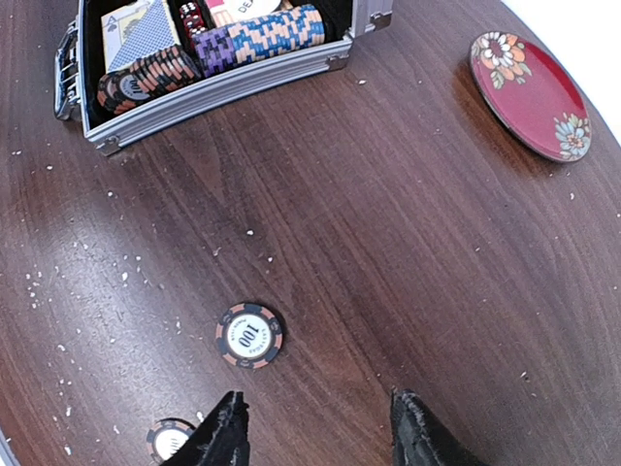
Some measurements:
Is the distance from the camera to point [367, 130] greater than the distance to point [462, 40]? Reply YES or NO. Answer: NO.
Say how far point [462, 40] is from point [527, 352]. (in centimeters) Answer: Going straight from point [462, 40] to point [527, 352] covers 30.2 centimeters.
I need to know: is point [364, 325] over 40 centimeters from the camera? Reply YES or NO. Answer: NO.
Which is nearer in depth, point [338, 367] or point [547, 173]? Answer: Looking at point [338, 367] and point [547, 173], the camera sits closer to point [338, 367].
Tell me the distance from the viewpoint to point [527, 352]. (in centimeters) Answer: Along the camera's viewing axis, point [527, 352] is 20.6 centimeters out.
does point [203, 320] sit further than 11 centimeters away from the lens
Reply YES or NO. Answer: YES.
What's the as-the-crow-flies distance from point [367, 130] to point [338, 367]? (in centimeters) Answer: Point [367, 130] and point [338, 367] are 16.8 centimeters apart.
